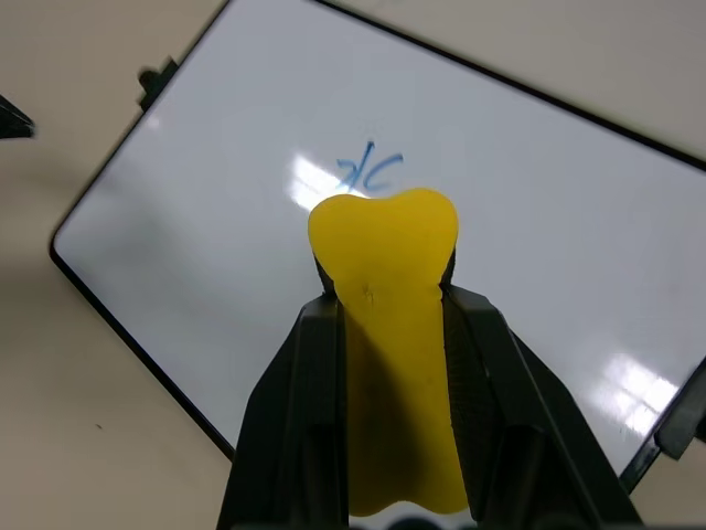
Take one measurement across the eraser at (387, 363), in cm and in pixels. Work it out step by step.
Physical span: about 6.4 cm
Edge pixels: (382, 198), (393, 503)
Span in pixels = sqrt((393 - 382)^2 + (503 - 198)^2) = 305 px
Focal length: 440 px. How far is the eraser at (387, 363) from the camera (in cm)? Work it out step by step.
Distance = focal length * physical span / span in pixels = 440 * 6.4 / 305 = 9.2 cm
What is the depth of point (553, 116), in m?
0.18
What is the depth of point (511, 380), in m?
0.07
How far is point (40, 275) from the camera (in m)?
0.23
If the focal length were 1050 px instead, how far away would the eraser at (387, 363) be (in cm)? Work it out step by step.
Distance = focal length * physical span / span in pixels = 1050 * 6.4 / 305 = 22.0 cm
